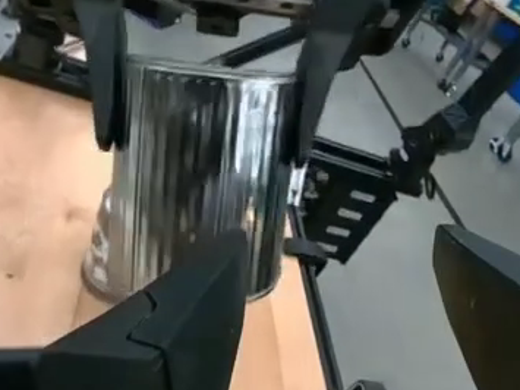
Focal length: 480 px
1. How much left-right adjustment before the fingers are lined up with the held holder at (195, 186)?
1) 4.6 centimetres to the right 2) 4.6 centimetres to the left
2) 4.6 centimetres to the left
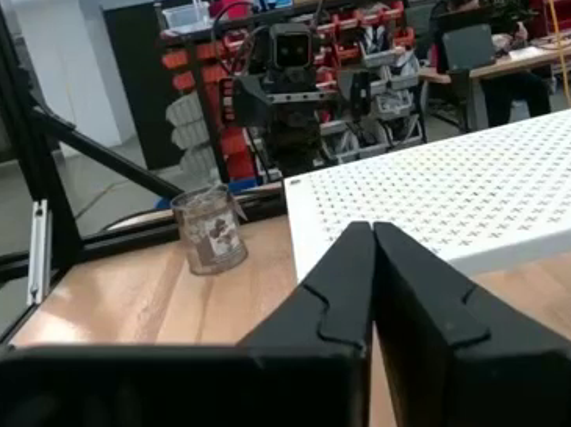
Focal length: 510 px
2. How much left-right adjustment before the fingers are lined up with the board at (473, 207)?
1) 8.1 centimetres to the right 2) 8.1 centimetres to the left
1) 8.1 centimetres to the right
